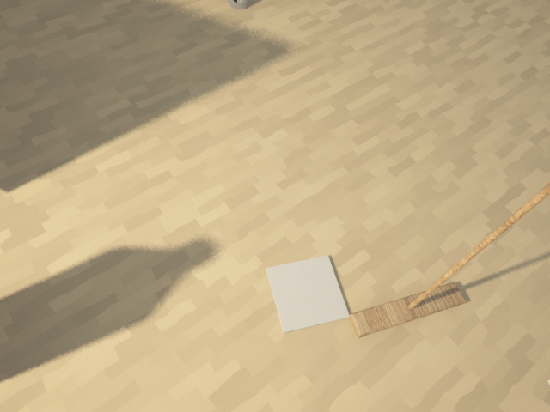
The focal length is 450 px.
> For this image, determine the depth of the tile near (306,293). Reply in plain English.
The tile near (306,293) sits about 58.5 cm away.
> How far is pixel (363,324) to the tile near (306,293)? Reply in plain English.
Somewhere around 8.2 cm.
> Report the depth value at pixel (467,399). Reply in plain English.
Its depth is about 54.5 cm.
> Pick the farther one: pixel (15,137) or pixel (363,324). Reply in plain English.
That's pixel (15,137).
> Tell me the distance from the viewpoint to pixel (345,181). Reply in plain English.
It's roughly 69.2 cm from the lens.
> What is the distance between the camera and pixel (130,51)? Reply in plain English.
Looks like 78.4 cm.
